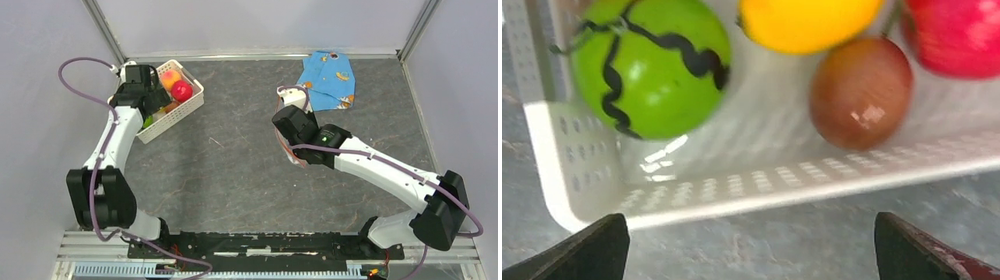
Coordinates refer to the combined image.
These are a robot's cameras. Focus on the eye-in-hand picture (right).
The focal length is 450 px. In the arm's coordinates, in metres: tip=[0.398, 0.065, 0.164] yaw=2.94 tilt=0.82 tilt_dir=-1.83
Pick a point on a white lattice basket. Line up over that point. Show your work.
White lattice basket: pixel (841, 184)
Where the gripper would land: (741, 195)
Offset right in the picture ~ 0.049 m
Offset up in the picture ~ 0.006 m
Picture right, in the arm's axes = (cos(yaw), sin(yaw)) = (cos(2.94), sin(2.94)) = (-0.980, 0.200)
Picture up, in the arm's axes = (-sin(yaw), cos(yaw)) = (-0.200, -0.980)
Move = offset right * picture right + offset up * picture up = 0.049 * (-0.980, 0.200) + 0.006 * (-0.200, -0.980) = (-0.049, 0.004) m
New position = tip + move = (0.398, 0.065) + (-0.049, 0.004) = (0.349, 0.069) m
Length of the move = sqrt((-0.049)**2 + 0.004**2) = 0.049 m
Already lined up (within 0.02 m)? 0.049 >= 0.02, so no
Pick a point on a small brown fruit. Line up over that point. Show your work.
Small brown fruit: pixel (862, 91)
Where the gripper would land: (741, 195)
Offset right in the picture ~ 0.066 m
Offset up in the picture ~ 0.052 m
Picture right, in the arm's axes = (cos(yaw), sin(yaw)) = (cos(2.94), sin(2.94)) = (-0.980, 0.200)
Picture up, in the arm's axes = (-sin(yaw), cos(yaw)) = (-0.200, -0.980)
Move = offset right * picture right + offset up * picture up = 0.066 * (-0.980, 0.200) + 0.052 * (-0.200, -0.980) = (-0.075, -0.038) m
New position = tip + move = (0.398, 0.065) + (-0.075, -0.038) = (0.323, 0.027) m
Length of the move = sqrt((-0.075)**2 + (-0.038)**2) = 0.084 m
Already lined up (within 0.02 m)? 0.084 >= 0.02, so no
